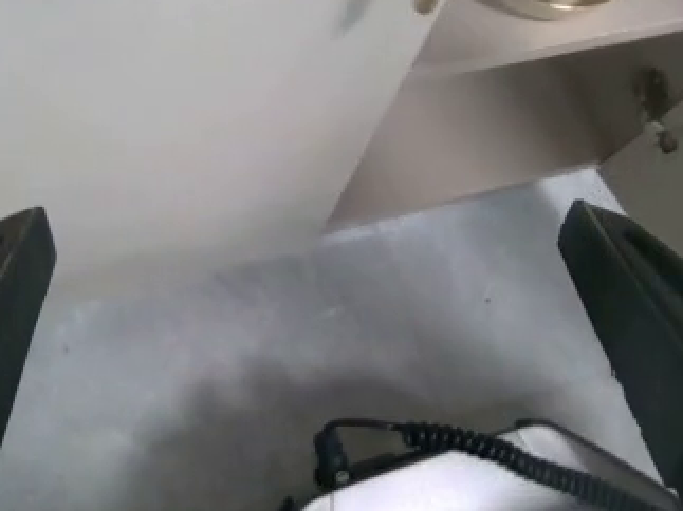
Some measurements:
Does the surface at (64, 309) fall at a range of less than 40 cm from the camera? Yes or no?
no

